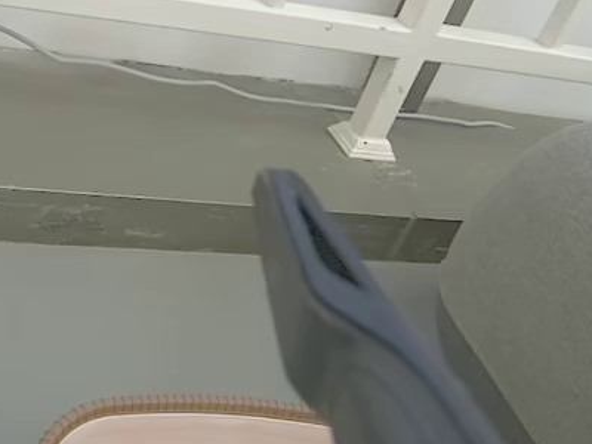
Query: Give the depth of the point at 397,206 relative to the camera.
A: 20.0 inches B: 36.7 inches
Result: B
Query: Compute the norm of the vector from the point at 157,274 to the point at 397,206.
A: 12.3 inches B: 50.9 inches C: 25.0 inches D: 6.0 inches
Result: A
Query: Estimate depth: the point at 17,403.
A: 12.4 inches B: 23.4 inches
Result: B
Query: The point at 113,43 to the point at 17,403, how far?
A: 38.2 inches B: 22.4 inches
Result: B
Query: Estimate depth: the point at 74,278.
A: 28.7 inches B: 114.4 inches C: 228.6 inches D: 57.3 inches
Result: A
Query: Give me the range from the camera to the point at 113,43.
A: 23.1 inches B: 8.1 inches C: 13.7 inches D: 38.9 inches
Result: D
